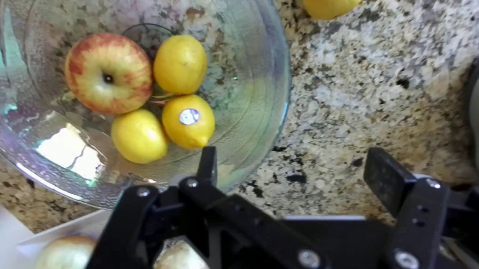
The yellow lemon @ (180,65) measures 54 millimeters across.
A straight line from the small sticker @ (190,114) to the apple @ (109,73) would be 86 millimeters long.
